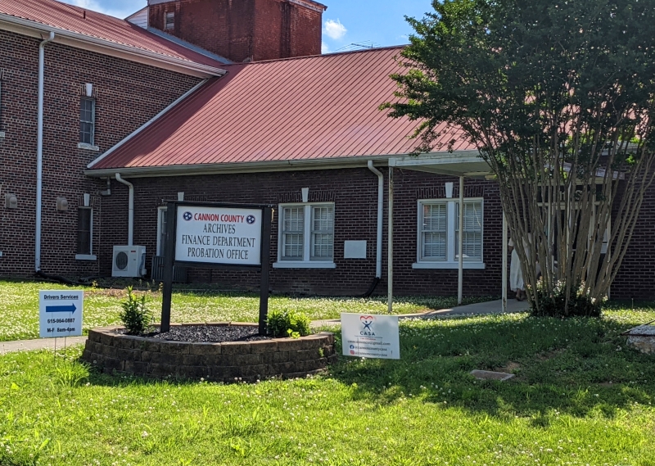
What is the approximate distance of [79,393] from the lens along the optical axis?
8375mm

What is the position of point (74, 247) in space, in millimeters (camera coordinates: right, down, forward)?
(-7274, 423, 26500)

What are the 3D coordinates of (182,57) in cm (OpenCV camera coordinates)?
(-465, -561, 2956)

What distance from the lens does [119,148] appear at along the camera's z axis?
27297mm

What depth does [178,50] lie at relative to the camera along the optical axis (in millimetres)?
31531

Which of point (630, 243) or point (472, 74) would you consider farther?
point (630, 243)

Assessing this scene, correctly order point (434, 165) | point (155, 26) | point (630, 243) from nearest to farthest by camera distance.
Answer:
point (434, 165) < point (630, 243) < point (155, 26)

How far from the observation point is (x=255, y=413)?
7.52 m

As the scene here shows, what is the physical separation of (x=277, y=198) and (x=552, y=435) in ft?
56.7

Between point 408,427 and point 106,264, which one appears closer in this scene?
point 408,427

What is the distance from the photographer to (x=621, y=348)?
10.3 metres

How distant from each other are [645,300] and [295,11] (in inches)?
843

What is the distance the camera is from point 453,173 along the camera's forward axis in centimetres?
1758

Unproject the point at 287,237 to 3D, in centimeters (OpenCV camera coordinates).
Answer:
(-104, 13, 2420)

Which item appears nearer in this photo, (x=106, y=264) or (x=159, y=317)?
(x=159, y=317)

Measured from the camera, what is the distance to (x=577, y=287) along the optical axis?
13641mm

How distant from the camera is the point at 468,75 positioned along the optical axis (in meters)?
13.7

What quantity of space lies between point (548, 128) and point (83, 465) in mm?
9471

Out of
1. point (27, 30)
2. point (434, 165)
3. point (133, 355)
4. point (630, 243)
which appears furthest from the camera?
point (27, 30)

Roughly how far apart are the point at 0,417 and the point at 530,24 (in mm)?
9237

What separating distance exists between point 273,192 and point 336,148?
228 cm

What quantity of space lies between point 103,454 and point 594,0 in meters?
9.28

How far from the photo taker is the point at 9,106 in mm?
24969
